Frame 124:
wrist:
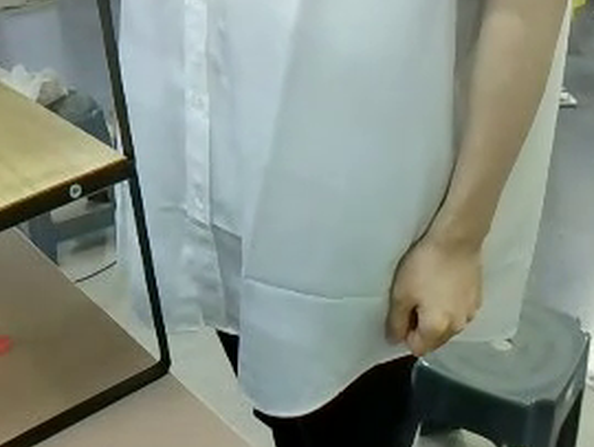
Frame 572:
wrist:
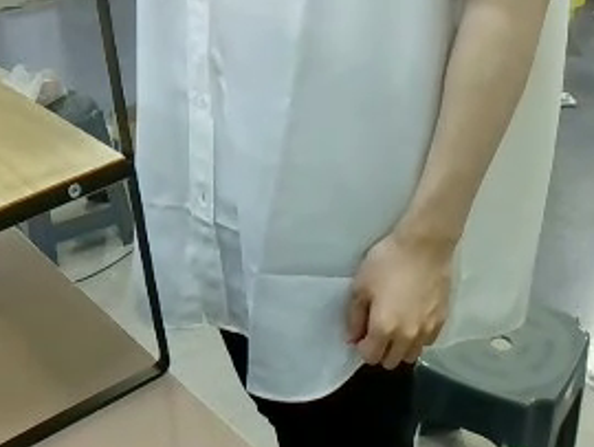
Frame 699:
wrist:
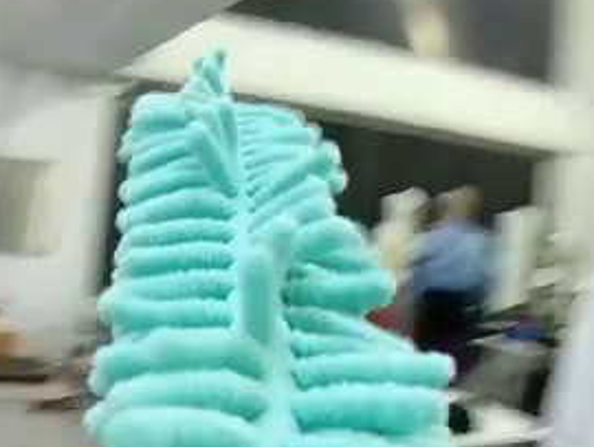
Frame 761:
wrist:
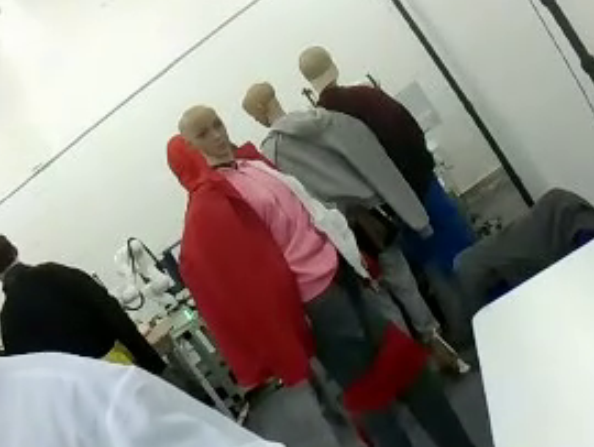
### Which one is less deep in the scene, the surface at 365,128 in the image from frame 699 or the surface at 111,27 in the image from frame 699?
The surface at 111,27 in the image from frame 699.

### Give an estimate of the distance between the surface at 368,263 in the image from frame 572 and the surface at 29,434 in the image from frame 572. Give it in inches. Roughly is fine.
Approx. 12 in.

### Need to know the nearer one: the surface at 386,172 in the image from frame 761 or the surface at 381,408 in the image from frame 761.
The surface at 381,408 in the image from frame 761.

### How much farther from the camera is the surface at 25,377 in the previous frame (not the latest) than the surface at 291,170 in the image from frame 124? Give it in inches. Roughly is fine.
64 in.

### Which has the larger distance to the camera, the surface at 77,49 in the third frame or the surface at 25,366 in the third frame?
The surface at 77,49 in the third frame.

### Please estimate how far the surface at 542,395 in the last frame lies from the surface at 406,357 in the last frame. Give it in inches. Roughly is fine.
Approx. 53 in.

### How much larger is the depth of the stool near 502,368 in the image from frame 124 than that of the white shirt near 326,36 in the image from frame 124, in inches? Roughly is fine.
Approx. 24 in.

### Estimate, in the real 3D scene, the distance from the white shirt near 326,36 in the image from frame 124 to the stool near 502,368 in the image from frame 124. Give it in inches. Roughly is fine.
Approx. 30 in.

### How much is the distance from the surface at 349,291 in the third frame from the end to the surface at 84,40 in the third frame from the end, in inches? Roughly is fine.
Approx. 131 in.

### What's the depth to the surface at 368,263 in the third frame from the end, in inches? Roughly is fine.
Approx. 26 in.

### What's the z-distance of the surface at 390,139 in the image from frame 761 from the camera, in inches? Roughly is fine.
Approx. 133 in.

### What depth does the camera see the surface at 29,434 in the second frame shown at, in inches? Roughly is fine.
Approx. 18 in.

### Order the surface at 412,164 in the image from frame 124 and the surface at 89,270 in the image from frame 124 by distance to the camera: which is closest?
The surface at 412,164 in the image from frame 124.

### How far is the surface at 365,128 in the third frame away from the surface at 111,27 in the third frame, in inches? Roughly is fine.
Approx. 116 in.

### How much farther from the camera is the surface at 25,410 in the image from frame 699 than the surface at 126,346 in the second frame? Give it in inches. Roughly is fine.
176 in.

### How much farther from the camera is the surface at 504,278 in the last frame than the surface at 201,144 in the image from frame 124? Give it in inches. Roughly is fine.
67 in.

